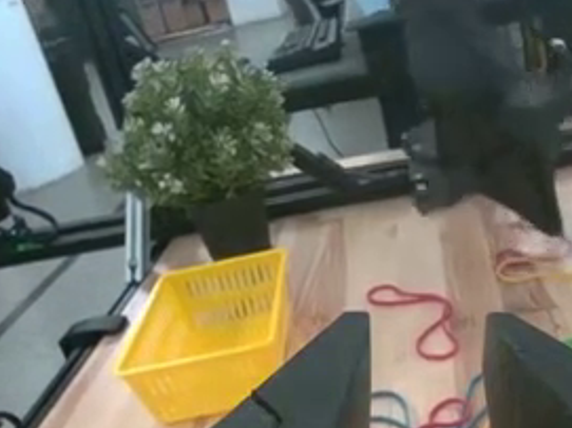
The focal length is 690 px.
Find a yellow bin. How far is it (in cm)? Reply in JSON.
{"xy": [184, 332], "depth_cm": 57.9}
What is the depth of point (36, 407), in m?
0.541
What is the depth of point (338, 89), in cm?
128.3
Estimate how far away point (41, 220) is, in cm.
89.5
